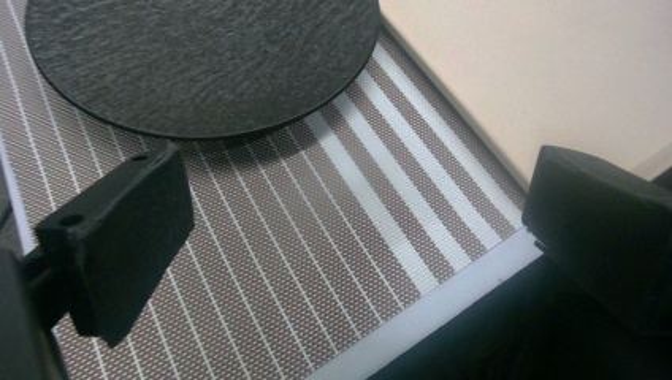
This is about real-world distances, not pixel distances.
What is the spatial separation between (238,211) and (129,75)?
104mm

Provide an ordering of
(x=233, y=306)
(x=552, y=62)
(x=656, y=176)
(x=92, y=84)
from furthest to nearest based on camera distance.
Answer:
1. (x=552, y=62)
2. (x=656, y=176)
3. (x=92, y=84)
4. (x=233, y=306)

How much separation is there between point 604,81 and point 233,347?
0.962 feet

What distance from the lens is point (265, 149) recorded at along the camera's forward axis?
19.9 cm

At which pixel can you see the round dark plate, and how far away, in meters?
[197, 59], 0.211 meters

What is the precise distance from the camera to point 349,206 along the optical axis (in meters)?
0.189

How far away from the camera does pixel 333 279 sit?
6.80 inches

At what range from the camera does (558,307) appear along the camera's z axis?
17.8 centimetres

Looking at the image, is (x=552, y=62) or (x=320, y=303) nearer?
(x=320, y=303)

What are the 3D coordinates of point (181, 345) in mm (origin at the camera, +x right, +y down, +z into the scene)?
(-70, 70, 154)

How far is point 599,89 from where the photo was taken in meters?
0.239

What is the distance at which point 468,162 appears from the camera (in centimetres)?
20.9

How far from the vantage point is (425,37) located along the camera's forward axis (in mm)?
243

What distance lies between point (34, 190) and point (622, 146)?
0.345 metres

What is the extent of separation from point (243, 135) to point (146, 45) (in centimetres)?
10.1

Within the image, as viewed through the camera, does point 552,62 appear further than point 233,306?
Yes

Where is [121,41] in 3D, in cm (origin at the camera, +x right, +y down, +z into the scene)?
(-13.2, -9.1, 20.9)

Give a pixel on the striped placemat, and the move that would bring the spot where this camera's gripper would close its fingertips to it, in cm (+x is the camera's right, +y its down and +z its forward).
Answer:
[317, 262], offset (-1.4, 4.1, 6.8)

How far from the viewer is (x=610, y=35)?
26.2cm
